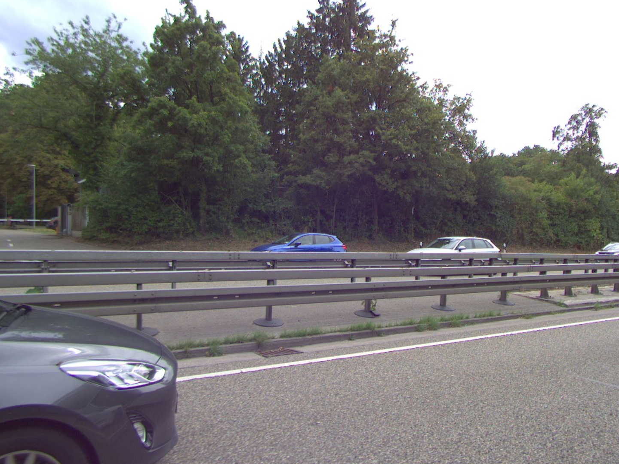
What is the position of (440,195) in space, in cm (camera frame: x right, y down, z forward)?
(986, -264, 3151)

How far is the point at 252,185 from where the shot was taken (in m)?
25.5

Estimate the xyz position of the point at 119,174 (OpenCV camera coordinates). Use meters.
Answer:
(-10.41, -3.00, 23.76)

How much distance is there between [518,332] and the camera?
665cm

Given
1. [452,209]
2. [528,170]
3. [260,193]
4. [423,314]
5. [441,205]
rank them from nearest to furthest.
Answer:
[423,314], [260,193], [441,205], [452,209], [528,170]

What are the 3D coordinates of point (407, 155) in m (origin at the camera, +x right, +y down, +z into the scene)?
(6.52, -4.87, 27.93)

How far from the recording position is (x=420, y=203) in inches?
1248

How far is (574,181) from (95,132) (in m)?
44.7

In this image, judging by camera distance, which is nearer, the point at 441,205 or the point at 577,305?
the point at 577,305

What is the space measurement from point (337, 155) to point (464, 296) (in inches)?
696

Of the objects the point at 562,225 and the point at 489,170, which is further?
the point at 562,225

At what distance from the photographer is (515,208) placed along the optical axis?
37.8 meters

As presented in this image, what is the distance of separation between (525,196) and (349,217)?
18.7m

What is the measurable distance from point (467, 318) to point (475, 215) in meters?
29.4

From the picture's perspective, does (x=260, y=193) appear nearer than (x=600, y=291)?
No

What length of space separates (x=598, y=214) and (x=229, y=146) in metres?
43.2

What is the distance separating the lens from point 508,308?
8.84m

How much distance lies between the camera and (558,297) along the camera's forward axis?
10031 mm

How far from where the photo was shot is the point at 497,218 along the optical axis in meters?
36.3

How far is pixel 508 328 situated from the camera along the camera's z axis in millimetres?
6946

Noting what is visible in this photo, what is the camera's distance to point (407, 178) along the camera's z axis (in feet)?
90.0

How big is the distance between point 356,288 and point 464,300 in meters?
3.35

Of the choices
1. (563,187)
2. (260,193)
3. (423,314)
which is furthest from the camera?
(563,187)
